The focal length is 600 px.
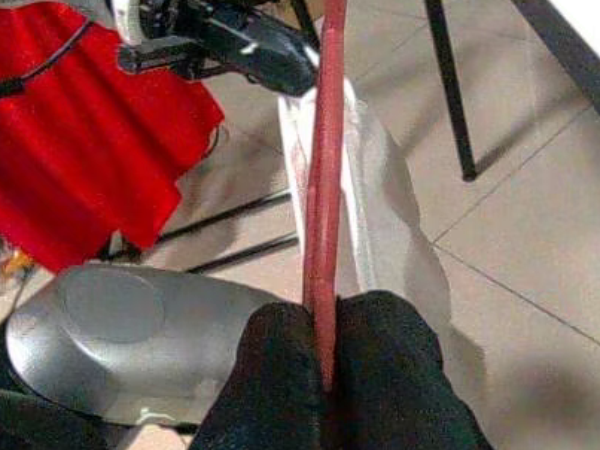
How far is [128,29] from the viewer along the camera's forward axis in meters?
0.323

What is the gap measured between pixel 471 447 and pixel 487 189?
1150 mm

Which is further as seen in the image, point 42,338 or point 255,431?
point 42,338

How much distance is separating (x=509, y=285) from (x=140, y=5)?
826 millimetres

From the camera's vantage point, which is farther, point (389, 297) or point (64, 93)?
point (64, 93)

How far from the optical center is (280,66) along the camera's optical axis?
0.992ft

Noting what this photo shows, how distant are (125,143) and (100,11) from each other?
0.726 m

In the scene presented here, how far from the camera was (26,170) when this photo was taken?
40.79 inches

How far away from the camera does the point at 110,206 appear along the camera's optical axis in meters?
1.082

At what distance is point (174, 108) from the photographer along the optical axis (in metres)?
1.086

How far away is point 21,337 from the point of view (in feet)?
1.002

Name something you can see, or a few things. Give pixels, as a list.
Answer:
- red bar (325,131)

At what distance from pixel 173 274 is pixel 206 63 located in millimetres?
125

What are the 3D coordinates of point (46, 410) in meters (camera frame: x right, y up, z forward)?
(-0.114, -0.083, 0.261)

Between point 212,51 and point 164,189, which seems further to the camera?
point 164,189

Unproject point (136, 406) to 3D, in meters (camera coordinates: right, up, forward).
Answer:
(-0.088, -0.097, 0.314)

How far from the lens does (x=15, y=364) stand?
0.299m

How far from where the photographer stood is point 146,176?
1.089m
